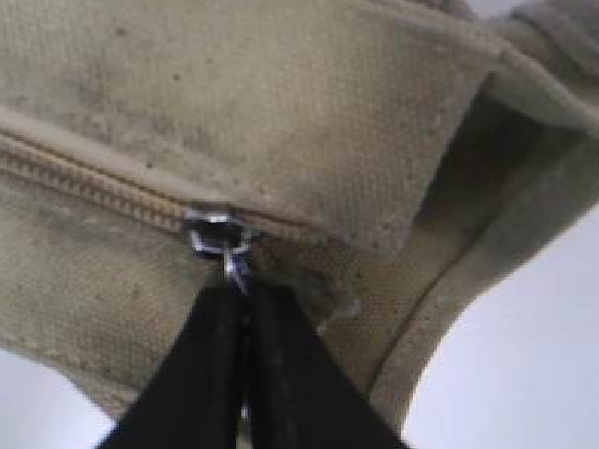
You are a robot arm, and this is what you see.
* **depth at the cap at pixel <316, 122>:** not in the image
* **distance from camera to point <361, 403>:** 9 centimeters
